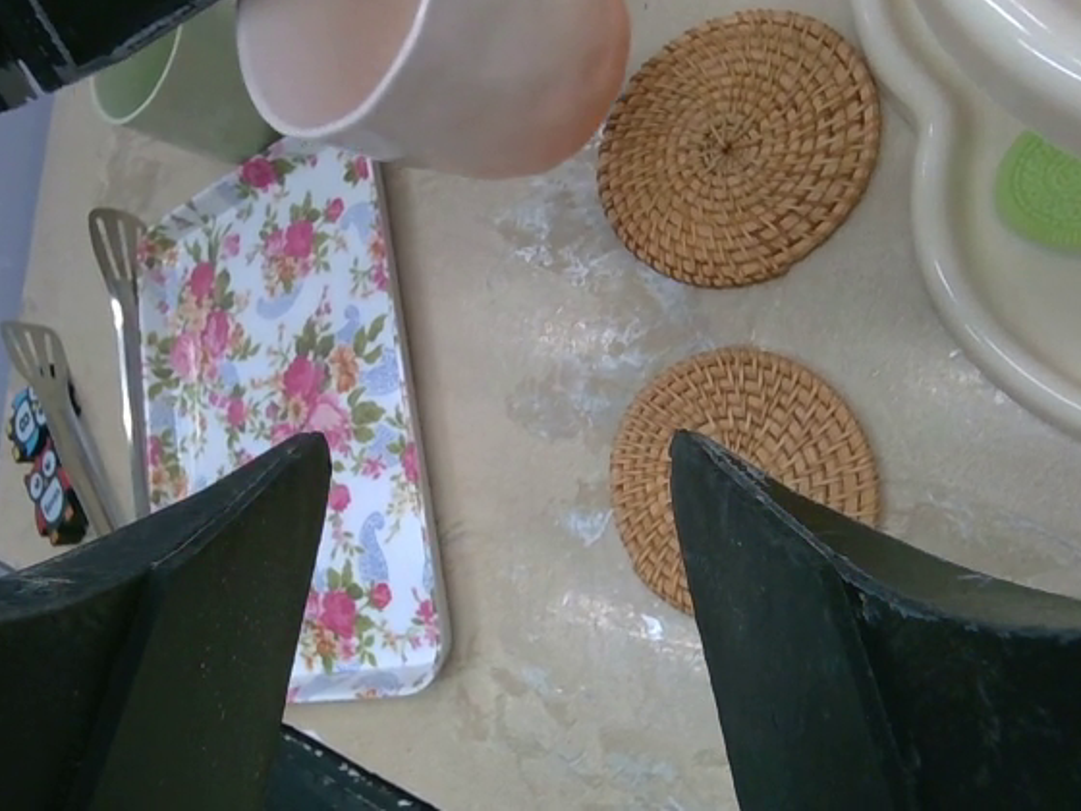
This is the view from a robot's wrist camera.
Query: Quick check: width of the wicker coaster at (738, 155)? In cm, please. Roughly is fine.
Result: That'd be about 10 cm.
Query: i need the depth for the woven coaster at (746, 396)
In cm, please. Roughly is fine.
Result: Approximately 27 cm.
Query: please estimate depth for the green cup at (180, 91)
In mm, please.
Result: 379 mm.
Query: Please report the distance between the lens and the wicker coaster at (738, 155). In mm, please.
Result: The depth is 285 mm.
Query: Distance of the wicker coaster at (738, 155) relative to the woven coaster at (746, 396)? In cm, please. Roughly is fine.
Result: Straight line: 9 cm.
